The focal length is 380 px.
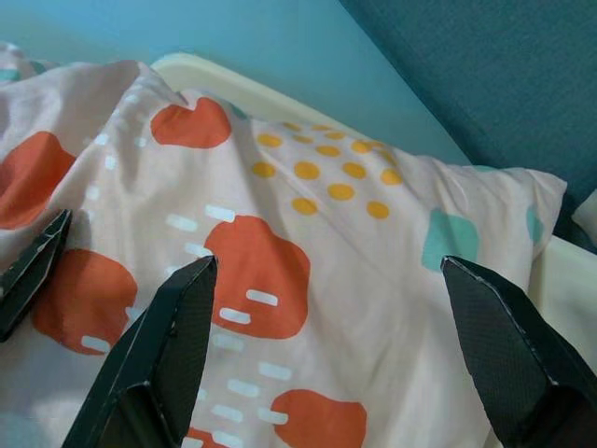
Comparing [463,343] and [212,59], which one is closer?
[463,343]

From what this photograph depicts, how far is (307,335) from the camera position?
0.685ft

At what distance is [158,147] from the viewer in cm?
23.3

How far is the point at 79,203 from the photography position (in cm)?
21.6

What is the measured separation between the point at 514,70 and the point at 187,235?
11.18 inches

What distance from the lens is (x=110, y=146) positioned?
22.4 centimetres

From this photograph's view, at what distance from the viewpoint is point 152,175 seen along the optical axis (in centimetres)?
22.2

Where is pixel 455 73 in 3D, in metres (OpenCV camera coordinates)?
(0.130, -0.121, 0.312)

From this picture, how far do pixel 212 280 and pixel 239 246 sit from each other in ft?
0.36

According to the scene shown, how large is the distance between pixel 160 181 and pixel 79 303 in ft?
0.26

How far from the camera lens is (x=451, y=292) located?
0.11m

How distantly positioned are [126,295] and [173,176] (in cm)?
7.2

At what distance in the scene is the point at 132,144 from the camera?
23.1cm

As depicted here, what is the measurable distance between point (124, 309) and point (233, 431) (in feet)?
0.29

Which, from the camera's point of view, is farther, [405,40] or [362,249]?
[405,40]

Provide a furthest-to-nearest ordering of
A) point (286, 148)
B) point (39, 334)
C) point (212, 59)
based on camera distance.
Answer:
point (212, 59) → point (286, 148) → point (39, 334)

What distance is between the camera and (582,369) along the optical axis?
2.68 inches

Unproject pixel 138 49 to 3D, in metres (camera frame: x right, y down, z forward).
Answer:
(-0.160, -0.169, 0.375)

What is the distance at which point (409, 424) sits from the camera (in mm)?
213

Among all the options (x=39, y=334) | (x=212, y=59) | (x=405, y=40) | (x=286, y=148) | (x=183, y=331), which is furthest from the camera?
(x=212, y=59)

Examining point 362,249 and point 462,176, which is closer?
point 362,249

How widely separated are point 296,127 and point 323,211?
9.3 cm

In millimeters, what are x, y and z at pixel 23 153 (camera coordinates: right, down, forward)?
(-162, -39, 222)
